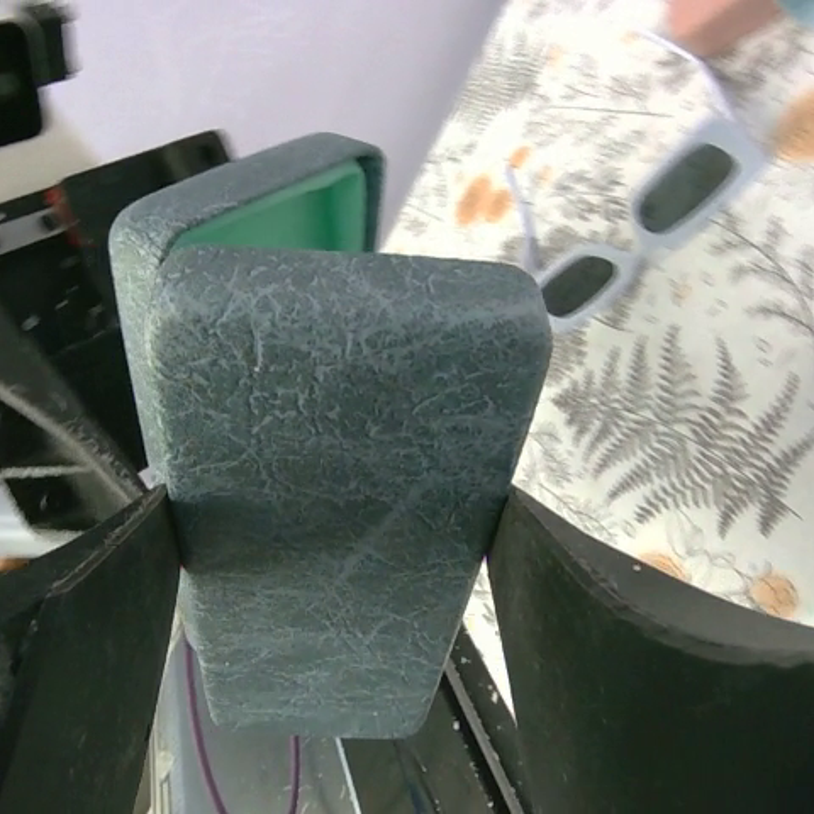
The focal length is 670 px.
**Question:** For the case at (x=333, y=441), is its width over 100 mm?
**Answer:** Nope

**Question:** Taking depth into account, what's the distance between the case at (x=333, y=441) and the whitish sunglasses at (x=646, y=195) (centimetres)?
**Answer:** Estimated: 30.2 cm.

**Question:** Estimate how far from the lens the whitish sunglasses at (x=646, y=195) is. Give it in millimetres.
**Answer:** 342 mm from the camera.

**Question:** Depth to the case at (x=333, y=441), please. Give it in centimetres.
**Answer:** It's about 11.5 cm away.

